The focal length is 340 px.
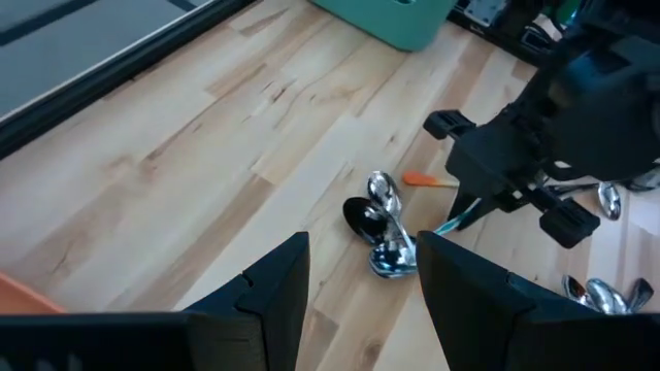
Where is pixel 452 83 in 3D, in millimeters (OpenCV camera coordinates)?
(184, -163, 517)

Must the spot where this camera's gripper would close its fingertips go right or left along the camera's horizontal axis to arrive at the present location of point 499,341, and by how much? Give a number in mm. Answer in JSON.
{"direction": "right", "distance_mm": 22}

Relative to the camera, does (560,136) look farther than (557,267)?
No

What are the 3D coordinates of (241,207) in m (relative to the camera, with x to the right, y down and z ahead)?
(-0.095, 0.020, 0.348)

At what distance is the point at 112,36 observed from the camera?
60.90 inches

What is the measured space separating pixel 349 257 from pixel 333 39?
1.130 feet

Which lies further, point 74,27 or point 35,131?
point 74,27

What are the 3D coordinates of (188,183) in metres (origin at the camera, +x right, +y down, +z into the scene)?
(-0.152, -0.005, 0.349)

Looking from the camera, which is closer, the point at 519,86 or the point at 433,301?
the point at 433,301

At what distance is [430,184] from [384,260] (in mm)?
127

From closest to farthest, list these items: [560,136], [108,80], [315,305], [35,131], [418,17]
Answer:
1. [560,136]
2. [315,305]
3. [35,131]
4. [108,80]
5. [418,17]

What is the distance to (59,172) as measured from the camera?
0.327 meters

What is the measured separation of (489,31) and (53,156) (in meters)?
0.662

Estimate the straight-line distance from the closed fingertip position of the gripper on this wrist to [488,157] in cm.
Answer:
20.5

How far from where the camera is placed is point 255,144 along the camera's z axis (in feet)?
1.277

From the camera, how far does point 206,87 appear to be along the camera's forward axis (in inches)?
16.44

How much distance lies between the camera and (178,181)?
34.8 centimetres

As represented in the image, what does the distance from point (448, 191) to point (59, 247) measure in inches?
16.00

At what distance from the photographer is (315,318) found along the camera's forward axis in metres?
0.308

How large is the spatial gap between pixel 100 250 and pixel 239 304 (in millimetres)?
309

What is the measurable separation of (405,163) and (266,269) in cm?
36.3

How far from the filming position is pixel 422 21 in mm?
477

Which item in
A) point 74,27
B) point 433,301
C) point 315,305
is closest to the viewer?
point 433,301

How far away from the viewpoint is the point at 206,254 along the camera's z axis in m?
0.317

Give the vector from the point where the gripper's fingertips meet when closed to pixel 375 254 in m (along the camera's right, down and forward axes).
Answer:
(0.033, 0.047, 0.229)

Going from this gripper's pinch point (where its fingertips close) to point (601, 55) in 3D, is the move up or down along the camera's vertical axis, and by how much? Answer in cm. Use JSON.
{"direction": "up", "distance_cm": 10.4}

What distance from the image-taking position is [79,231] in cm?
30.5
